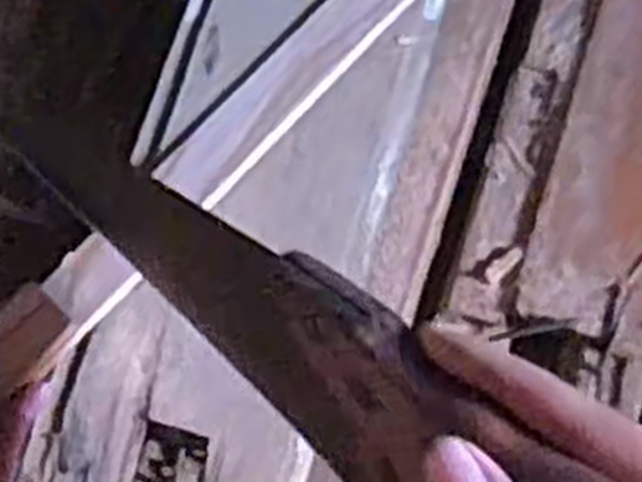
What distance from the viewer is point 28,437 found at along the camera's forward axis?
1.787 ft

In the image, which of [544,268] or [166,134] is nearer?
[166,134]

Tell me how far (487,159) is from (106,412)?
31.2 centimetres

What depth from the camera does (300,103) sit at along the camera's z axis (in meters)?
0.60

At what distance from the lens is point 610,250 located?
2.312 ft

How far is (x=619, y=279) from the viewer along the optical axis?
70.4cm

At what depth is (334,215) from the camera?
0.59 metres

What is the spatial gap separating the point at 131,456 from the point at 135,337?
0.06 m

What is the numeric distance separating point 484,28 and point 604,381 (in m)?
0.23

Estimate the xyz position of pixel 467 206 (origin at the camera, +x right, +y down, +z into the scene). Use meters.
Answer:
(0.094, -0.022, 0.732)

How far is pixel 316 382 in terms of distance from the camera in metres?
0.41

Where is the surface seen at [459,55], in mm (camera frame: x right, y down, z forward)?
(83, -111, 690)

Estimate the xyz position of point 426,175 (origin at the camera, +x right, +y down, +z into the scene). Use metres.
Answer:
(0.063, -0.039, 0.678)

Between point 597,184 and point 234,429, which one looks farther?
point 597,184

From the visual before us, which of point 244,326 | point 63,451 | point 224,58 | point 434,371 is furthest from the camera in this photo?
point 224,58

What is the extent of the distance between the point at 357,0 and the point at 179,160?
13.1cm

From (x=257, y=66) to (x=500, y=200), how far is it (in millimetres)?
201

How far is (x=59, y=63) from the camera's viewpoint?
81.2 centimetres

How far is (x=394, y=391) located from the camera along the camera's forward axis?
36.9cm

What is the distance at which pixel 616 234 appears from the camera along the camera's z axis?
0.71 metres

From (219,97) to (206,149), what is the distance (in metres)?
0.03

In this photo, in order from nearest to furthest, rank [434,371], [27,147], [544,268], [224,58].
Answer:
[434,371] → [224,58] → [544,268] → [27,147]

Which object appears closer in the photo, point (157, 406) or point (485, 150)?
point (157, 406)
